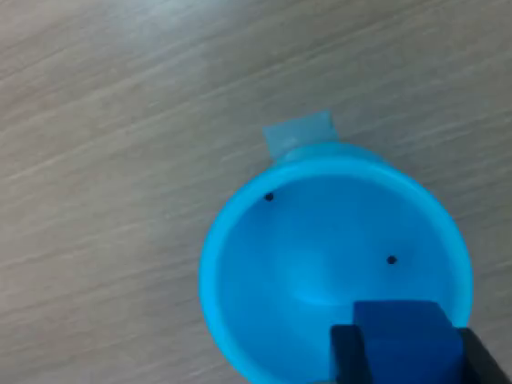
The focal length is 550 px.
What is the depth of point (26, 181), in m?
0.28
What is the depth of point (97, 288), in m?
0.29
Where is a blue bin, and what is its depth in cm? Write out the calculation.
Location: (219, 261)
Edge pixels: (203, 306), (445, 211)
Span in the image = √((445 − 203)² + (306 − 211)²) = 260 px
Physical span ≈ 9.7 cm
Distance = focal length × physical span / span in the image = 550 × 9.7 / 260 = 20.5 cm
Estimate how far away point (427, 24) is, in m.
0.25
